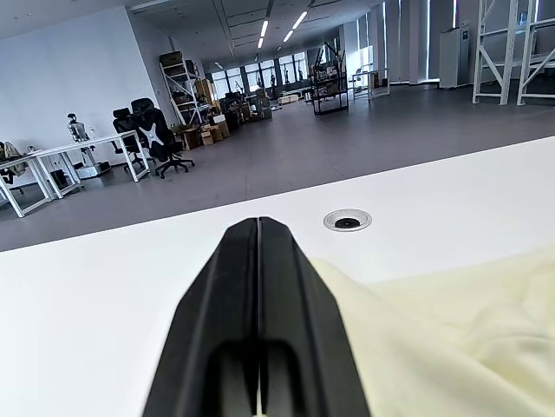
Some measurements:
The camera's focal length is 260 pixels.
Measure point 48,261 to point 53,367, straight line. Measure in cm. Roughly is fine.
Somewhere around 28 cm.
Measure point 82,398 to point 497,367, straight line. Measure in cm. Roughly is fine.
Somewhere around 32 cm.
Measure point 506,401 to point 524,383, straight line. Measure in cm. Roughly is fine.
Somewhere around 2 cm.
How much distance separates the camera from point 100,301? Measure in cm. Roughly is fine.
33 cm from the camera.
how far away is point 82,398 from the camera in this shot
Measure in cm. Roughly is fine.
22 cm from the camera.
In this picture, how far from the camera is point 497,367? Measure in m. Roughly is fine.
It's about 0.18 m away.
